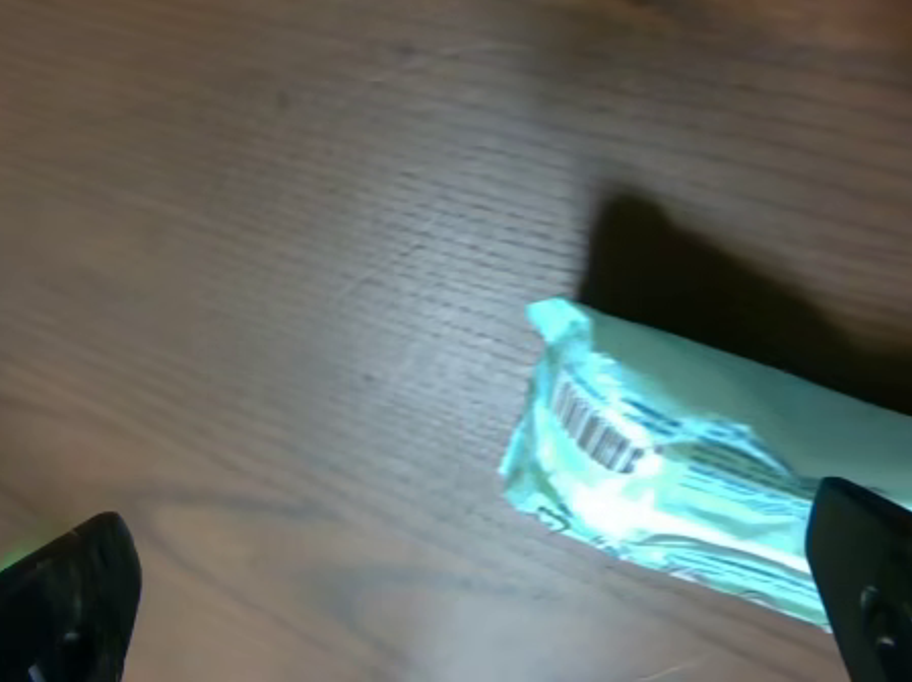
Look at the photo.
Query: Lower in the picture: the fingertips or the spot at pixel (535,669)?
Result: the spot at pixel (535,669)
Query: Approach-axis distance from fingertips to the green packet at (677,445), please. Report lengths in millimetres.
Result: 43 millimeters
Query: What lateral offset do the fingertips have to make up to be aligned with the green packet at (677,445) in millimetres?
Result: 47 millimeters to the right
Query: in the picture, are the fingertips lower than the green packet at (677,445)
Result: yes
